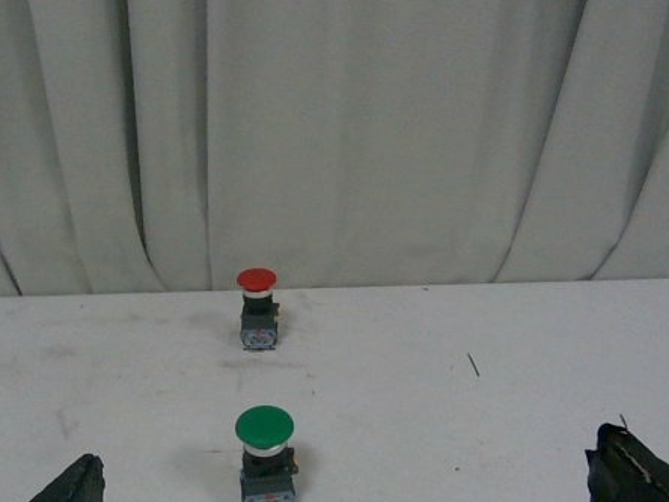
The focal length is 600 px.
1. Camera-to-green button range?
approx. 39.4 cm
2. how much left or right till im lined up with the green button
left by 1.7 cm
